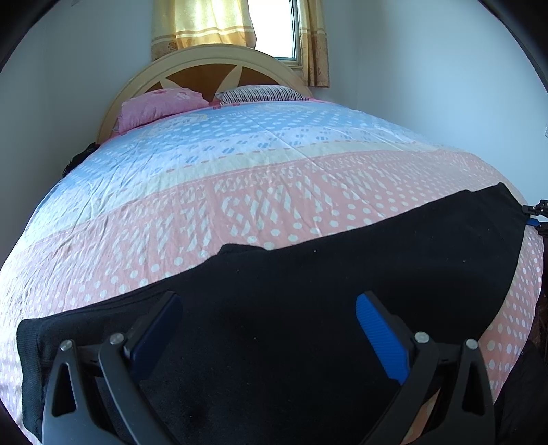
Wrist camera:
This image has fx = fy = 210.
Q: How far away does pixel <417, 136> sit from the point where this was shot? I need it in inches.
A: 22.8
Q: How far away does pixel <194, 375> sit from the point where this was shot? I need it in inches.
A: 3.7
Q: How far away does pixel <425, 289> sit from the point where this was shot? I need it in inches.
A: 4.9
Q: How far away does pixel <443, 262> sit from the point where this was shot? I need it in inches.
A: 5.5
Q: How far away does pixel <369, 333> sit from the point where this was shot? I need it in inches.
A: 3.3
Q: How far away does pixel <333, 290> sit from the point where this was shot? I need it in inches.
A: 5.3
